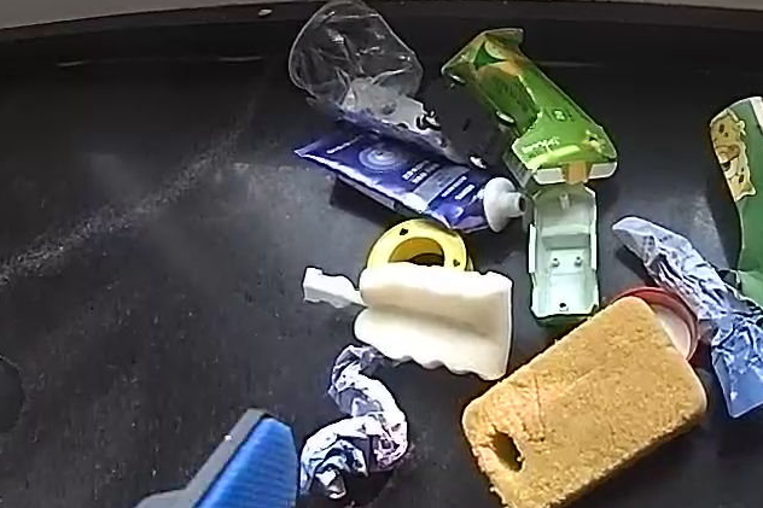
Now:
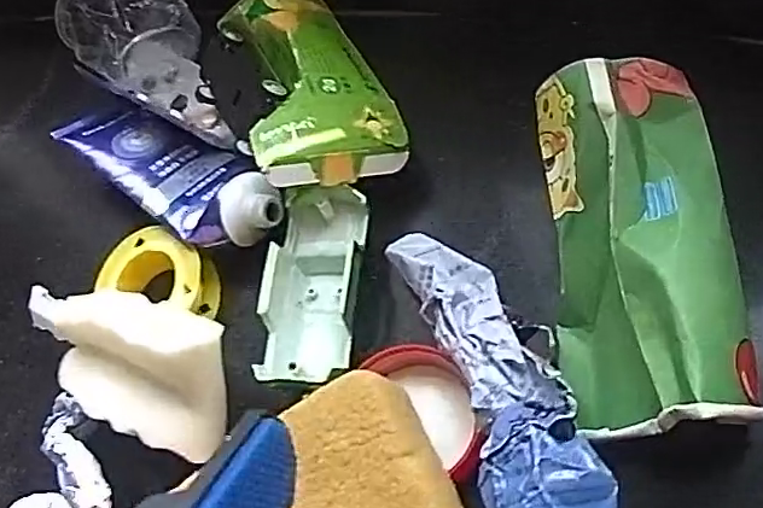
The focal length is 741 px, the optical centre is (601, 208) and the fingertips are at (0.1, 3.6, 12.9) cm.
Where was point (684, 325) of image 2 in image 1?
out of view
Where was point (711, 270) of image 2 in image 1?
out of view
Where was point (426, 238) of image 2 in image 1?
[638, 219]
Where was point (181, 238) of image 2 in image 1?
[446, 226]
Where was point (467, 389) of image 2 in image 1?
[691, 309]
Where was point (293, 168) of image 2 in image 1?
[550, 171]
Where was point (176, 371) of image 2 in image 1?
[480, 312]
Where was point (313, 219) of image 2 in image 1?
[554, 209]
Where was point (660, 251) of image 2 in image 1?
out of view
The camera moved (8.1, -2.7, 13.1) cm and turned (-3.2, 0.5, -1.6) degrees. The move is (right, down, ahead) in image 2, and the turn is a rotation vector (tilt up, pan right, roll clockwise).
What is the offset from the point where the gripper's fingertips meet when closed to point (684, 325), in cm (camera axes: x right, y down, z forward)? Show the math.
Match in image 1: out of view, so can't triangulate
Depth by eye ≈ 20.5 cm
Right of the camera = (x − centre x) × depth ÷ focal length = (684 − 601) × 20.5 ÷ 741 = 2.3 cm
Down from the camera = (y − centre y) × depth ÷ focal length = (325 − 208) × 20.5 ÷ 741 = 3.2 cm
From the fingertips = (right, down, depth) − fingertips = (2.3, 3.2, 20.5) − (0.1, 3.6, 12.9) = (2.2, -0.4, 7.6) cm
Between the fingers? no
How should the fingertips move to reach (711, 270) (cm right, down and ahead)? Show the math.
Match in image 1: out of view, so can't triangulate
Depth by eye ≈ 21.6 cm
Right of the camera = (x − centre x) × depth ÷ focal length = (711 − 601) × 21.6 ÷ 741 = 3.2 cm
Down from the camera = (y − centre y) × depth ÷ focal length = (270 − 208) × 21.6 ÷ 741 = 1.8 cm
From the fingertips = (right, down, depth) − fingertips = (3.2, 1.8, 21.6) − (0.1, 3.6, 12.9) = (3.1, -1.8, 8.7) cm
Between the fingers? no
